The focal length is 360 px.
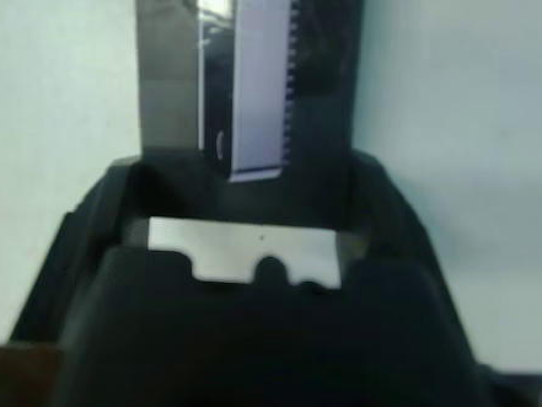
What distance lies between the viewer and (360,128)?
121 millimetres

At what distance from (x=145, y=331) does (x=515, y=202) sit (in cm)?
12.4

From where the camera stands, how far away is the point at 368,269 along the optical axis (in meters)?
0.061

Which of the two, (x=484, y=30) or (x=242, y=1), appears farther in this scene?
(x=484, y=30)

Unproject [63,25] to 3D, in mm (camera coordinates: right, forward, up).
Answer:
(-71, 117, 61)

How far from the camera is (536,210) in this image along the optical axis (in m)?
0.124

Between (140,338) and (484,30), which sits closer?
(140,338)

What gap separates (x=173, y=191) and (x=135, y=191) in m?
0.010

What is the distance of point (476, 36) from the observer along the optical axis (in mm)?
115

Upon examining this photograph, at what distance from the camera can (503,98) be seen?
11.8 cm

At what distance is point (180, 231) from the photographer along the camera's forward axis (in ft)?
0.424

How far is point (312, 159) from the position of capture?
0.097 metres

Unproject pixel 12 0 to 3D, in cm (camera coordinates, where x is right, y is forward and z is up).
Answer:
(-9.0, 11.6, 7.1)

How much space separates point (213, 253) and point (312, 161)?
5.5cm

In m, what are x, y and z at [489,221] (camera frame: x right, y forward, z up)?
(0.071, 0.125, -0.006)

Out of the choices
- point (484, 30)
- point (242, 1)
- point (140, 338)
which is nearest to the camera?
point (140, 338)

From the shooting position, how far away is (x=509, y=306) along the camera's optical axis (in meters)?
0.131

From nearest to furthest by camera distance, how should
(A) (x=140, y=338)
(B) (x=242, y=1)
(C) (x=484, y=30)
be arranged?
1. (A) (x=140, y=338)
2. (B) (x=242, y=1)
3. (C) (x=484, y=30)

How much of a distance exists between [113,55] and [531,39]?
0.438 ft

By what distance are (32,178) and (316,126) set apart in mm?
107

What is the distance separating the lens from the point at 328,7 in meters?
0.089

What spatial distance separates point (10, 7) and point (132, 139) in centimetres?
6.2

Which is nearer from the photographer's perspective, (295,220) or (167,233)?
(295,220)
